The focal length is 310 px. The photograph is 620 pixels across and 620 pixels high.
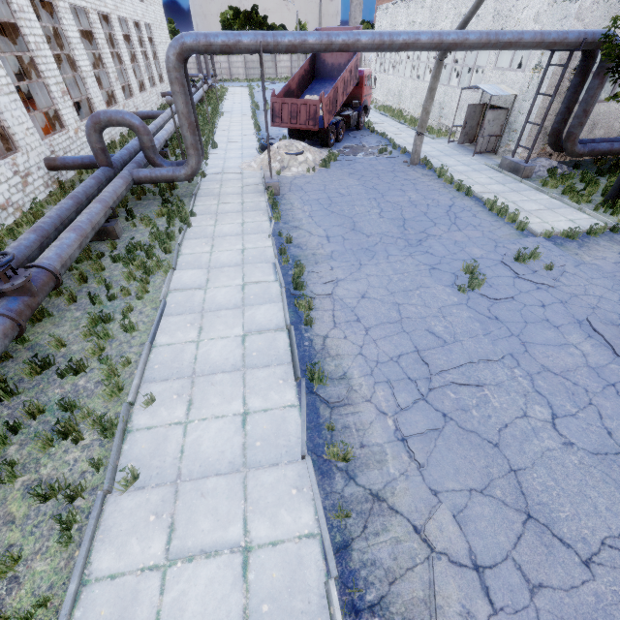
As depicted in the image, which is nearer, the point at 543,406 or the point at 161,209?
the point at 543,406

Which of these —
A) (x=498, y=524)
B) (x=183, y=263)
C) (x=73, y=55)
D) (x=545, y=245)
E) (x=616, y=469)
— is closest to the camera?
(x=498, y=524)

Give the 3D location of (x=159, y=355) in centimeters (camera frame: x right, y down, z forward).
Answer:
(-323, 96, 664)

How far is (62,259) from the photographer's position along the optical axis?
7.52 metres

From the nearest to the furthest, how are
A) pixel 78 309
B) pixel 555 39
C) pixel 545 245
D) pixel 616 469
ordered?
1. pixel 616 469
2. pixel 78 309
3. pixel 545 245
4. pixel 555 39

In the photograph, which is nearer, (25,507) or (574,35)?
(25,507)

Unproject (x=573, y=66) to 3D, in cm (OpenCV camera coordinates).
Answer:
(1226, -1132, 1440)

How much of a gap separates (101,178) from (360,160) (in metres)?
12.9

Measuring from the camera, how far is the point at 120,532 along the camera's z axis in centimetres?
421

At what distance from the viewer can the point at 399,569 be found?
390 centimetres

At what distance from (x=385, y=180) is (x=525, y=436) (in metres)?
12.9

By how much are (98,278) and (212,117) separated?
24.0 metres

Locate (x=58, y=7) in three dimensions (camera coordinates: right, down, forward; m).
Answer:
(-13.33, -16.05, 16.44)

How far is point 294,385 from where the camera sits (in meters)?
6.02

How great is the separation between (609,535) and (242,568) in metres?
4.88

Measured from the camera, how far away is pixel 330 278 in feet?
28.3

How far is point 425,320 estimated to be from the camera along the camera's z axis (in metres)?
7.41

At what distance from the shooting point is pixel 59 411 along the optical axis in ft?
18.5

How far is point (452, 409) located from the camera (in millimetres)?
5598

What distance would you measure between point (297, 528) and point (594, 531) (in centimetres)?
400

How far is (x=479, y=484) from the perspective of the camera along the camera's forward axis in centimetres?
464

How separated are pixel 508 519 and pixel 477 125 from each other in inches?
882

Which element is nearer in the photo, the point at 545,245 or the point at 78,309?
the point at 78,309
